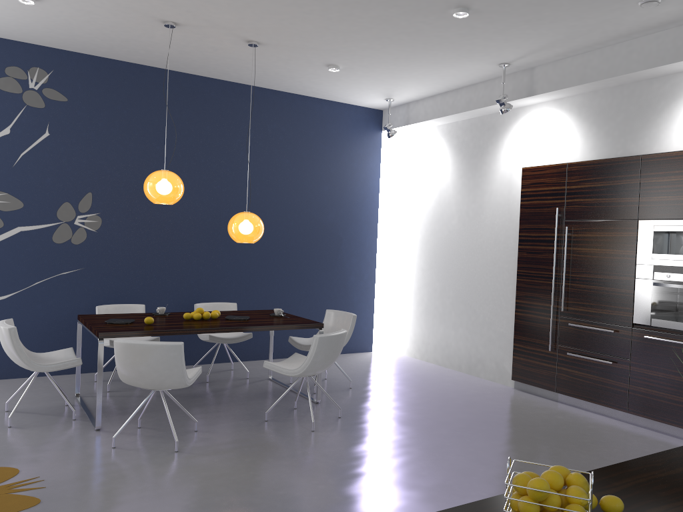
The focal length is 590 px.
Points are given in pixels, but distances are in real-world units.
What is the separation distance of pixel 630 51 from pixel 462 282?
3249 mm

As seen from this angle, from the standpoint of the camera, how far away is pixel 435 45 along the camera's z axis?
5.66m

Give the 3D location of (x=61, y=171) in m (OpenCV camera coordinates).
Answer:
(-3.01, -0.91, 6.34)

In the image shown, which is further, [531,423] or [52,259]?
[52,259]

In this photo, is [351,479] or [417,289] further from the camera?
[417,289]

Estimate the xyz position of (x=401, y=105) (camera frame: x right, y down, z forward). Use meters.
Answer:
(0.83, -2.07, 8.15)

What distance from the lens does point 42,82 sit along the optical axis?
20.4 feet

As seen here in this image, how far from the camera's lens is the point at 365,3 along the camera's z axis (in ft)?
15.6

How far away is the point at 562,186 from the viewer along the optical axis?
20.2 feet

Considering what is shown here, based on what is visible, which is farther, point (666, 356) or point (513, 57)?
point (513, 57)

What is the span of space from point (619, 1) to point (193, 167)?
476cm

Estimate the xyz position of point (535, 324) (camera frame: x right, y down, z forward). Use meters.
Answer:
(2.11, 0.74, 6.42)

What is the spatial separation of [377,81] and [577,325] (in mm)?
3551

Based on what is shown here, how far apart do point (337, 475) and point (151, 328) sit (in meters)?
2.06

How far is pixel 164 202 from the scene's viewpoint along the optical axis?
5.33 metres

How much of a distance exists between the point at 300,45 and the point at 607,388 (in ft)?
14.7

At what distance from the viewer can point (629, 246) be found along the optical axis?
552 centimetres

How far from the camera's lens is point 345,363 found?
25.4ft

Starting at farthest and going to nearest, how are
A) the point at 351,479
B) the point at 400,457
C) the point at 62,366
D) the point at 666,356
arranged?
the point at 666,356, the point at 62,366, the point at 400,457, the point at 351,479

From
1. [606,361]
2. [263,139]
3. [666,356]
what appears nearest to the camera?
[666,356]

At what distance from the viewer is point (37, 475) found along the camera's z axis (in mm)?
3793

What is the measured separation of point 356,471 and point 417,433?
1035mm

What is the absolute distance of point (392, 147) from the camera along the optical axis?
28.9 feet
